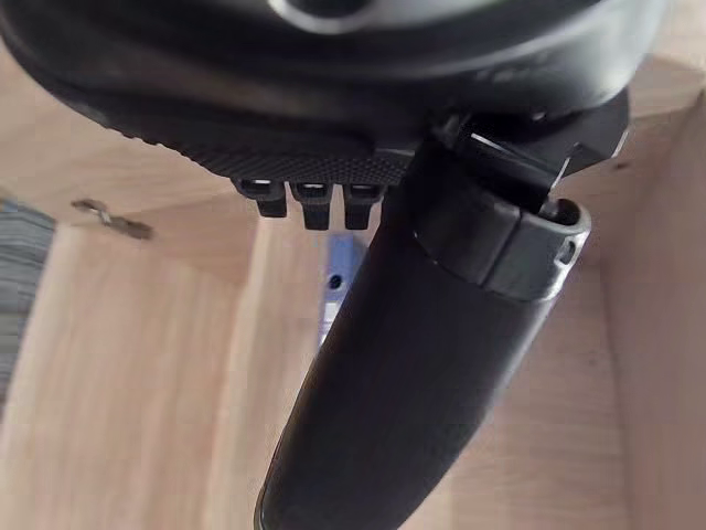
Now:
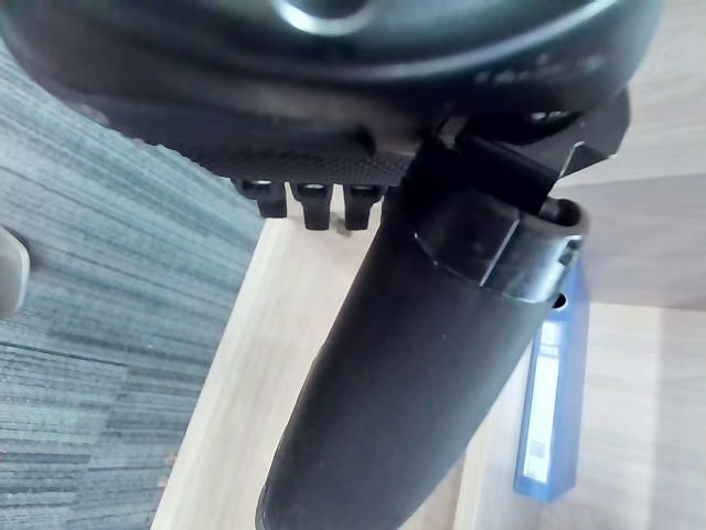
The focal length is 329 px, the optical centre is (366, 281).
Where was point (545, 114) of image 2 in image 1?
on the gripper
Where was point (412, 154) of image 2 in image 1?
on the gripper
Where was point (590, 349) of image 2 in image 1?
hidden
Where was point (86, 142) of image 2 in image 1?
out of view
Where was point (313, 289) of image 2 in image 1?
[138, 301]
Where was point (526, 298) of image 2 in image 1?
on the gripper
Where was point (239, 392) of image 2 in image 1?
[53, 423]
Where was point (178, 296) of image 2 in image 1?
out of view
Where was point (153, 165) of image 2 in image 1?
out of view
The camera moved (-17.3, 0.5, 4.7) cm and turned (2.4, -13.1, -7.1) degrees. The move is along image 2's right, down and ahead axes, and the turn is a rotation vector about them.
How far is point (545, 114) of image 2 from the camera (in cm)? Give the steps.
Match in image 1: it moves with the camera, so can't triangulate
Depth by eye: about 5.2 cm
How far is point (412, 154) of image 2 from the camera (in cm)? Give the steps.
Match in image 1: it moves with the camera, so can't triangulate
Depth by eye: about 6.3 cm
